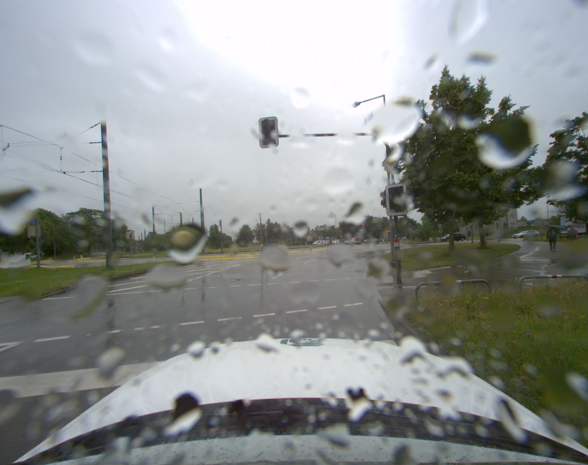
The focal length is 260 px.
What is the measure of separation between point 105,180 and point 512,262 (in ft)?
69.6

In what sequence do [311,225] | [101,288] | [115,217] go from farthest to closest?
[115,217] > [311,225] > [101,288]

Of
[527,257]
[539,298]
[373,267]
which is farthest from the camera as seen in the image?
[527,257]

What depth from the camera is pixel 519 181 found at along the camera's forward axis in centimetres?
2046

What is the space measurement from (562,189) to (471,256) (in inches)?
1401

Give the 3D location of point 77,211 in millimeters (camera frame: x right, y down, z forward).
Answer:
(-59081, -5433, 72278)

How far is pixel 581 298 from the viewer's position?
14.2 feet

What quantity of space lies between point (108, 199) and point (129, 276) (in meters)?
5.82

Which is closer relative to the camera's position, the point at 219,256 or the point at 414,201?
the point at 414,201

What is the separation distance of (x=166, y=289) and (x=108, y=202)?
9.46m

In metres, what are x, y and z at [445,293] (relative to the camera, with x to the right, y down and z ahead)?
(2.93, 1.17, 4.96)

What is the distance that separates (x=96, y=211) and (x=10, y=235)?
80.1 feet

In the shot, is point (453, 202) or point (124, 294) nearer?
point (124, 294)

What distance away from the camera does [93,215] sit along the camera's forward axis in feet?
243

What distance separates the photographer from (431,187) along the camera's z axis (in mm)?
15217

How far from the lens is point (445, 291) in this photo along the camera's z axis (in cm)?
524

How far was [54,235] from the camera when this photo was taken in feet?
220

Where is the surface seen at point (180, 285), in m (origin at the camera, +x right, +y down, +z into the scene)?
(-4.00, 1.85, 9.19)

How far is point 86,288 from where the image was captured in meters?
9.17

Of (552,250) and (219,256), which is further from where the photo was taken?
(219,256)

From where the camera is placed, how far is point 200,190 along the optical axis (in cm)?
3531

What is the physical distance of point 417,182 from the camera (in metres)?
15.4

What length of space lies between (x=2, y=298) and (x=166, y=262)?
10038mm
